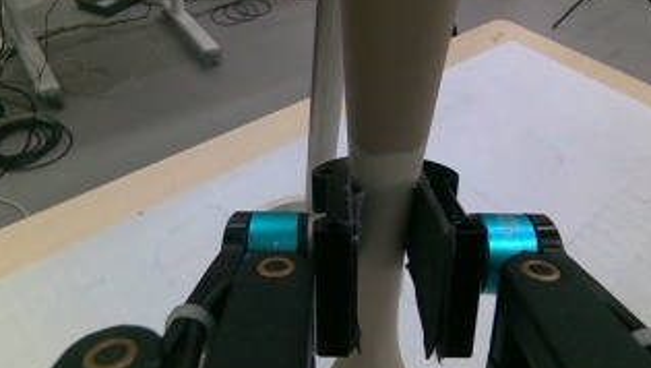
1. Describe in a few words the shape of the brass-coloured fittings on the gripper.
Round, ring-like
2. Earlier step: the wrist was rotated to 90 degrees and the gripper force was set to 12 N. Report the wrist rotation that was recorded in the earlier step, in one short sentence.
The wrist was rotated to 90 degrees.
3. quick q: the spot at pixel column 559, row 209 under 30 cm from the cam? Yes or no?
No.
4. please estimate depth for the spot at pixel column 641, row 98
The depth is 62.1 cm.
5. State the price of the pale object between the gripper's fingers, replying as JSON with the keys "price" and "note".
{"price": null, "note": "The price can't be told from the photo."}
6. what depth is the spot near column 381, row 228 at
The camera is 9.2 cm from the spot near column 381, row 228.
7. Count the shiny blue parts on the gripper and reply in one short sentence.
There are two shiny blue parts on the gripper.
8. closest to cam between the spot at pixel column 238, row 83 and the spot at pixel column 416, row 27?
Going with the spot at pixel column 416, row 27.
